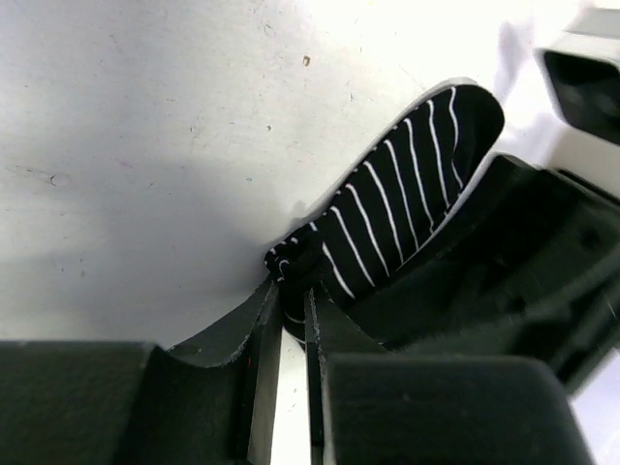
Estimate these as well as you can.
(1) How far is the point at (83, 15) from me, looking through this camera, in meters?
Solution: 0.075 meters.
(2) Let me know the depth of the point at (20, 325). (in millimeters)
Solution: Depth: 95 millimeters.
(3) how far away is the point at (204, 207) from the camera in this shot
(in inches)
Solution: About 4.5 inches.
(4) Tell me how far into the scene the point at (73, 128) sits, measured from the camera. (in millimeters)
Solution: About 83 millimeters from the camera.
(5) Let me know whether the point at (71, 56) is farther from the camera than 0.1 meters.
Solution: no
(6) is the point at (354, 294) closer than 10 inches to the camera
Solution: yes
